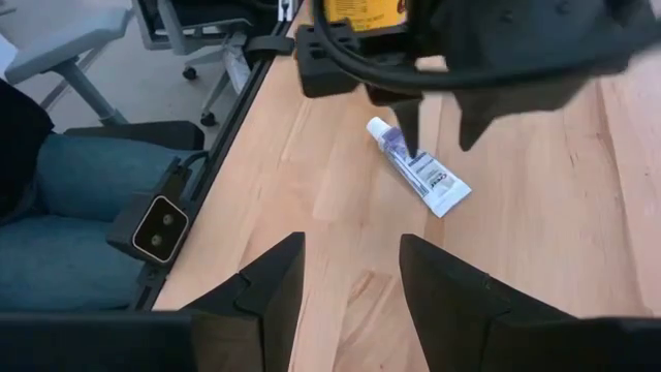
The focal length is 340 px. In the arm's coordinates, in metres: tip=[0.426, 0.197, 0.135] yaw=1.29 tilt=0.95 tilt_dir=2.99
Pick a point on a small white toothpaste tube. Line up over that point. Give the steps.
Small white toothpaste tube: pixel (439, 187)
Going straight down, the gripper lands at: (378, 328)
Error right in the picture ≈ 0.055 m
Error up in the picture ≈ 0.100 m
Picture right, in the arm's axes = (cos(yaw), sin(yaw)) = (cos(1.29), sin(1.29)) = (0.277, 0.961)
Picture up, in the arm's axes = (-sin(yaw), cos(yaw)) = (-0.961, 0.277)
Move = error right × picture right + error up × picture up = 0.055 × (0.277, 0.961) + 0.100 × (-0.961, 0.277) = (-0.081, 0.081) m
Goal = tip + move = (0.426, 0.197) + (-0.081, 0.081) = (0.345, 0.278) m
Distance to move = √((-0.081)² + 0.081²) = 0.115 m
Lined up before moving (within 0.02 m)? 0.115 ≥ 0.02, so no
